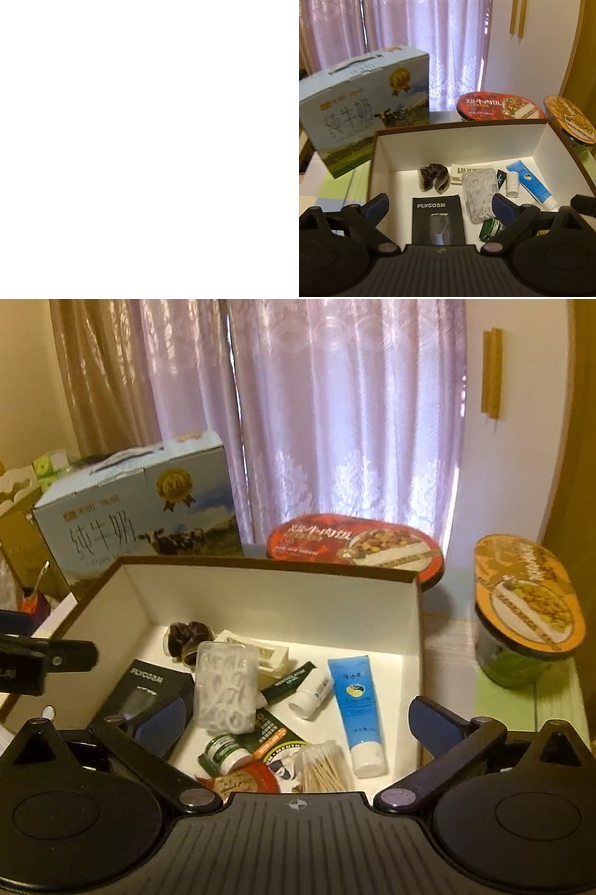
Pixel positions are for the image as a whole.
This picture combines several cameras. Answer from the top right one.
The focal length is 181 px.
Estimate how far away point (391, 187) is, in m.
0.345
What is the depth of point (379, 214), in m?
0.119
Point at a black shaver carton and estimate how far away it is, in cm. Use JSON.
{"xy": [438, 219], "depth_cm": 25.8}
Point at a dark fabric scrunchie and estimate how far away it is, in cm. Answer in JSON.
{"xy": [434, 176], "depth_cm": 33.7}
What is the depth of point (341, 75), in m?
0.264
